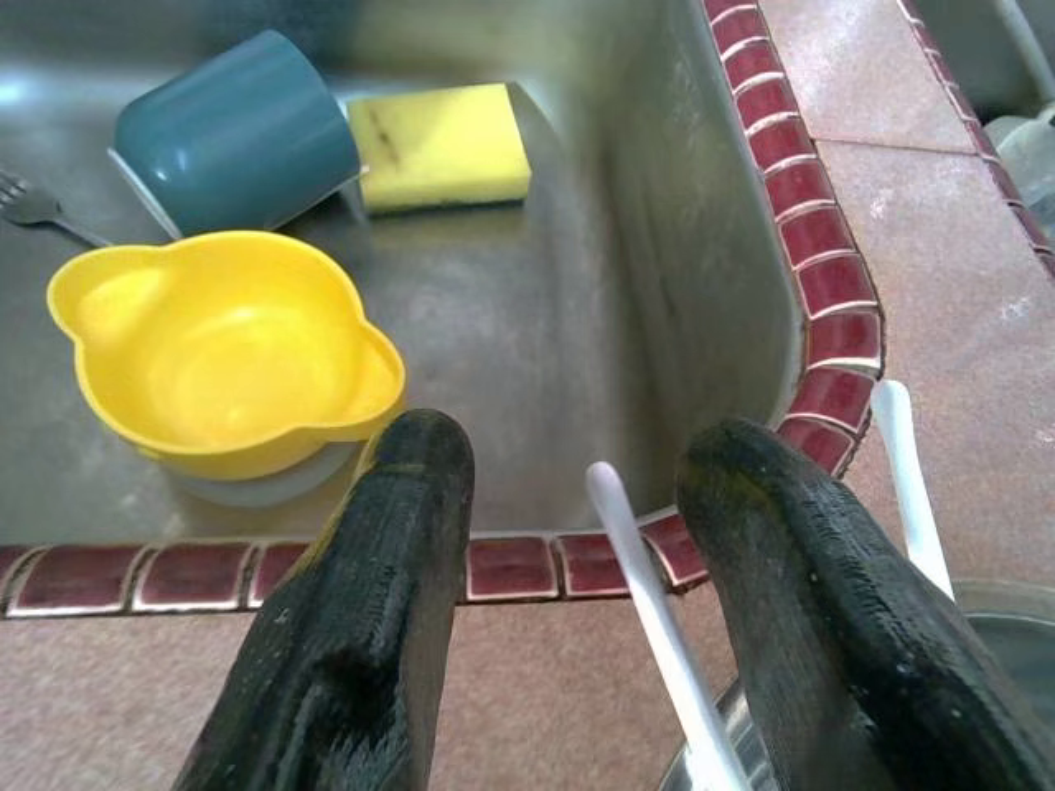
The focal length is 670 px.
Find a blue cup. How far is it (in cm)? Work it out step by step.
Pixel: (206, 149)
Edges: (142, 198), (330, 94)
Apparent size = √((330 - 142)² + (198 - 94)²) = 215 px
Real size ≈ 9.3 cm
Depth = focal length · real size / apparent size = 670 · 9.3 / 215 = 29.0 cm
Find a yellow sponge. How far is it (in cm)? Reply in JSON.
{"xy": [434, 147], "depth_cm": 35.0}
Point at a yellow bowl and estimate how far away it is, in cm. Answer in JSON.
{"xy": [228, 353], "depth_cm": 26.6}
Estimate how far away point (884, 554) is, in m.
0.065
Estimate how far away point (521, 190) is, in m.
0.362
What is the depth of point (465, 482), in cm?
9.3
